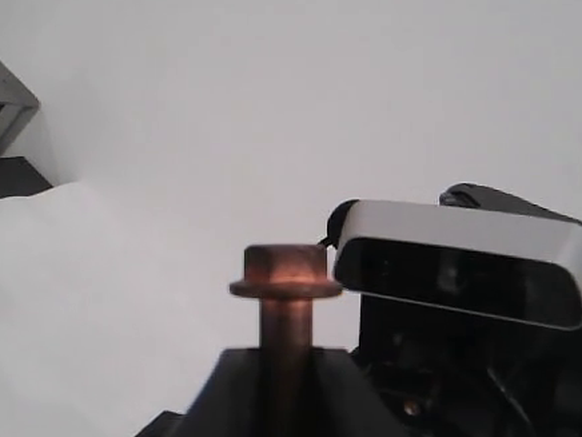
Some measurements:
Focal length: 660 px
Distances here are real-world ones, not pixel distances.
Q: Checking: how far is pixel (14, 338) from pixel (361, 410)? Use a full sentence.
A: Taking depth into account, pixel (14, 338) and pixel (361, 410) are 51.6 centimetres apart.
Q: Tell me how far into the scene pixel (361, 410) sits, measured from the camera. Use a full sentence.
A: From where the picture was taken, pixel (361, 410) is about 9.2 centimetres away.
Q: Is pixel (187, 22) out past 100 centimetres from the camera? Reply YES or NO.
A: NO
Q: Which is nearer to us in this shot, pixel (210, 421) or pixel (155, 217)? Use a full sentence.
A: Measured from the camera, the closer of pixel (210, 421) and pixel (155, 217) is pixel (210, 421).
